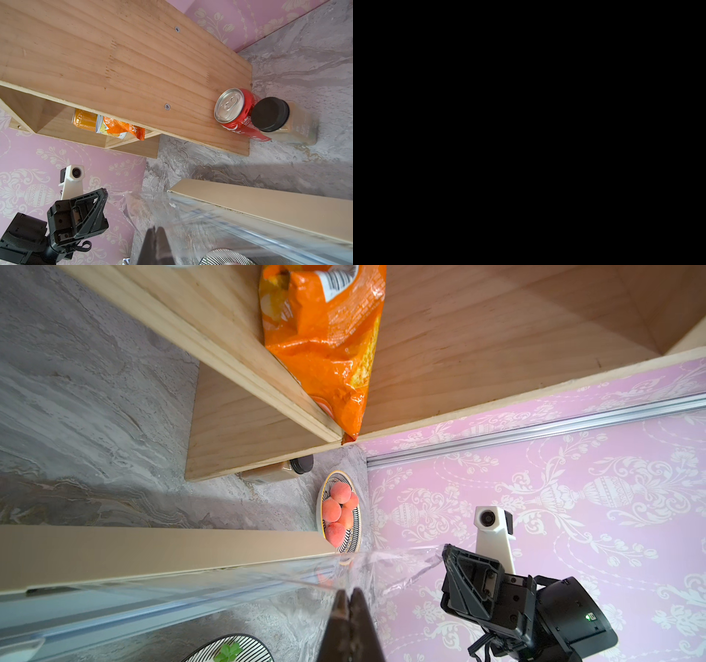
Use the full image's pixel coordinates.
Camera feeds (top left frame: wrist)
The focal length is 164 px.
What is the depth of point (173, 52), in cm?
26.6
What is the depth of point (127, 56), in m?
0.226
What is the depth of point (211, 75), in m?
0.305
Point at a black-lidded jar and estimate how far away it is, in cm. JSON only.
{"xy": [273, 118], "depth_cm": 21.2}
